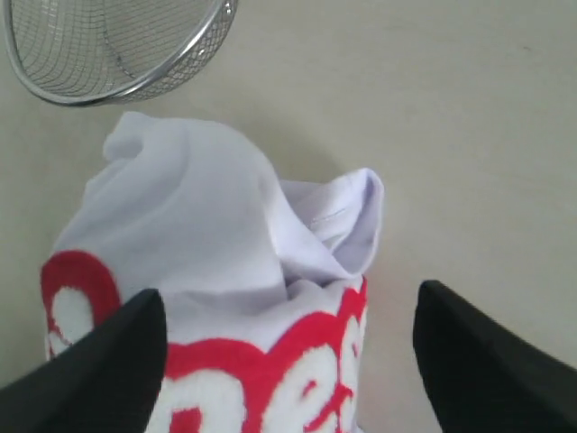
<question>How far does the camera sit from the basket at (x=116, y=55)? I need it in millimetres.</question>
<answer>About 380 millimetres from the camera.</answer>
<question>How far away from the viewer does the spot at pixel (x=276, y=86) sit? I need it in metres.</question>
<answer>Approximately 0.315 metres.</answer>
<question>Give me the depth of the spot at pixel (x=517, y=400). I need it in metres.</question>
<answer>Roughly 0.071 metres from the viewpoint.</answer>
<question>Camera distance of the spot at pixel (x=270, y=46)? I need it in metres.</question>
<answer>Depth: 0.329 metres.</answer>
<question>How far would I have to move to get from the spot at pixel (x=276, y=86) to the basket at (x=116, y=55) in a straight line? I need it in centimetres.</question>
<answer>Approximately 15.7 centimetres.</answer>
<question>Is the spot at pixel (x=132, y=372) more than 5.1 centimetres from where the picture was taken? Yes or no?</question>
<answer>yes</answer>
